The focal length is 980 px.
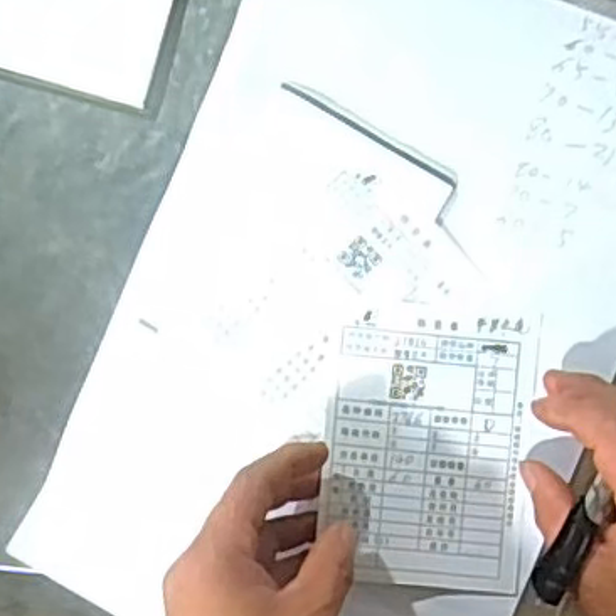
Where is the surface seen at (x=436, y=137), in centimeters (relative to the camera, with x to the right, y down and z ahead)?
(5.9, -7.6, 46.0)

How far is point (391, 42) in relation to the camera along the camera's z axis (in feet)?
1.54

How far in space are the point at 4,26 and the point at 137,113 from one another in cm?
7.2

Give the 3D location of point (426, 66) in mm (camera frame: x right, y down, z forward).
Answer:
(55, -108, 467)

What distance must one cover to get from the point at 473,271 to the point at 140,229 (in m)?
0.16

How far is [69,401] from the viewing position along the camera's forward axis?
1.531 ft

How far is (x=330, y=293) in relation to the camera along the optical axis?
45.3 cm

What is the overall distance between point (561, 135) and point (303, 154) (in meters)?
0.12

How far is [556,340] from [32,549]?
259 millimetres

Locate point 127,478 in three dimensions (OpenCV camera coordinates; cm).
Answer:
(-8.3, 7.9, 45.2)

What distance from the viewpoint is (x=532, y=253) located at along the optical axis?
0.45 metres

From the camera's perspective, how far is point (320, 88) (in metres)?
0.47

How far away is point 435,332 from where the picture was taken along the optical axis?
445mm

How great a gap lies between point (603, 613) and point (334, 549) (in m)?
0.11

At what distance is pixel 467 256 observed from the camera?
450mm

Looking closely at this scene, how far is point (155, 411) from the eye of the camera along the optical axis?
455 mm

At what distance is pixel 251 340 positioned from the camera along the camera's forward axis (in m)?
0.45

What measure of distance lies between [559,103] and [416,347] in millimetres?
127
